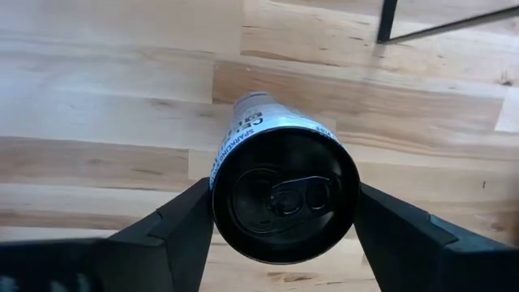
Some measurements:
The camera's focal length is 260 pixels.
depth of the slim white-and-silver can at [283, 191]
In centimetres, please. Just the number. 9.4
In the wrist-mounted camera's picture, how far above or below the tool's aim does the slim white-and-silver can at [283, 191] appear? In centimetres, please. 0.8 up
